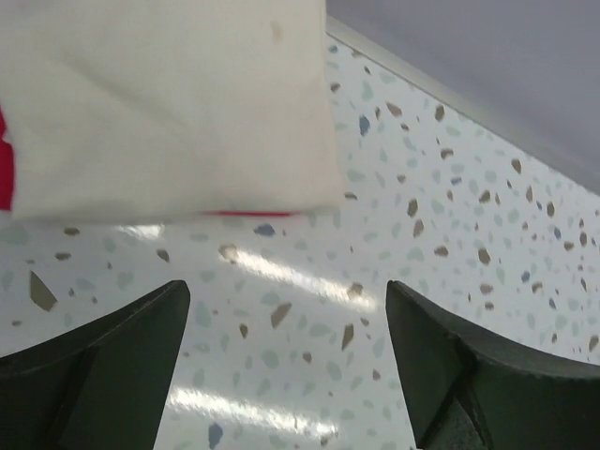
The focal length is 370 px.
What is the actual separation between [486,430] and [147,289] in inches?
11.38

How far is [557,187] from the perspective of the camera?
1.570ft

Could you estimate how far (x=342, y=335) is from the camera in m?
0.361

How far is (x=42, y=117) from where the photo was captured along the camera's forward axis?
0.250m

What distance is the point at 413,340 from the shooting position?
0.366 ft

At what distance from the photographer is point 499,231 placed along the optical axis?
0.439 m

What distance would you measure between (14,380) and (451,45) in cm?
41.7

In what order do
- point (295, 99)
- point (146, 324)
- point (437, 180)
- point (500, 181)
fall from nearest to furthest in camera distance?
1. point (146, 324)
2. point (295, 99)
3. point (437, 180)
4. point (500, 181)

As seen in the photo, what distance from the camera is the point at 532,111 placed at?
0.413 m

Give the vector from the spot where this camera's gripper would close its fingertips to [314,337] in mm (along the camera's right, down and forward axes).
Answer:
(16, 80, 203)

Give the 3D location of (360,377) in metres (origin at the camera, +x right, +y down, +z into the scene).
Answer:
(0.054, 0.149, 0.364)

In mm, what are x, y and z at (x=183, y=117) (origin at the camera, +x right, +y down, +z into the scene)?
(-92, -83, 272)

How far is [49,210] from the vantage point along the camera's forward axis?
25.0 centimetres

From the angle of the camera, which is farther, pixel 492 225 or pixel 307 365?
pixel 492 225

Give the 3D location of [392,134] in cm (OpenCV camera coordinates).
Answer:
(9.4, -10.2, 39.6)

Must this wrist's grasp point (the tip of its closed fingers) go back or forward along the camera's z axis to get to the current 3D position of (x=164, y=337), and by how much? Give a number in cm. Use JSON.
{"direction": "back", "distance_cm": 2.7}

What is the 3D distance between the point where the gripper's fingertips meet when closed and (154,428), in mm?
65

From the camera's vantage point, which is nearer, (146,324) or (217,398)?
(146,324)

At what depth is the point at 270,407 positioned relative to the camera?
332mm

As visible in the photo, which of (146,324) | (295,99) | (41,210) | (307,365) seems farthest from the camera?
(307,365)

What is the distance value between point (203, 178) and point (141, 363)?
0.622ft

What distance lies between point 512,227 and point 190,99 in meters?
0.394

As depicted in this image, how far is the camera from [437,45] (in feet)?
1.214

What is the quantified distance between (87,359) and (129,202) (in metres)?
0.209

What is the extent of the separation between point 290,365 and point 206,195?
0.578ft

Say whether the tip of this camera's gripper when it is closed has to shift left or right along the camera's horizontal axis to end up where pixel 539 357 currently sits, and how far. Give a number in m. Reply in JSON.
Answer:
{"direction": "right", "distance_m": 0.058}

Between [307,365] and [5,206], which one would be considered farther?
[307,365]
